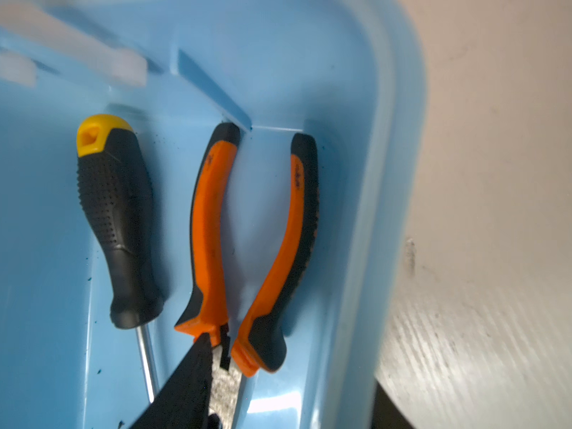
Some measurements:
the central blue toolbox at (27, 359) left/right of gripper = left
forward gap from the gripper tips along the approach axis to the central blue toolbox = 1.8 centimetres
